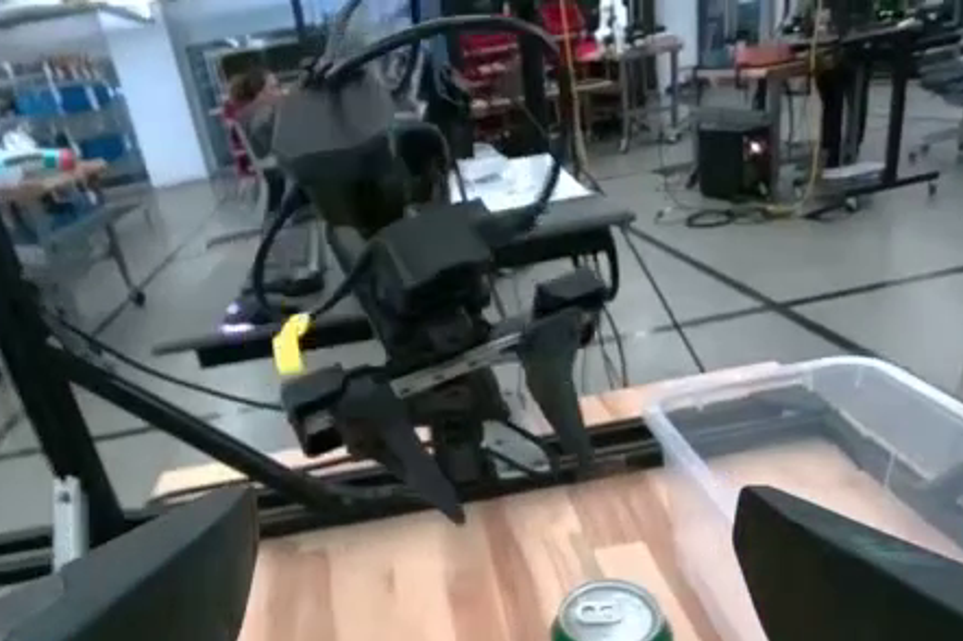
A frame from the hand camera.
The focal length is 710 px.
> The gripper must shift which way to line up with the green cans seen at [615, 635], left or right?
right
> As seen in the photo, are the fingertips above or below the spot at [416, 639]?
above
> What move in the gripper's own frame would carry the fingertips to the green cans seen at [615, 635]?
right by 86 mm, down by 190 mm, forward by 205 mm
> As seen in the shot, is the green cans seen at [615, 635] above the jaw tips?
no
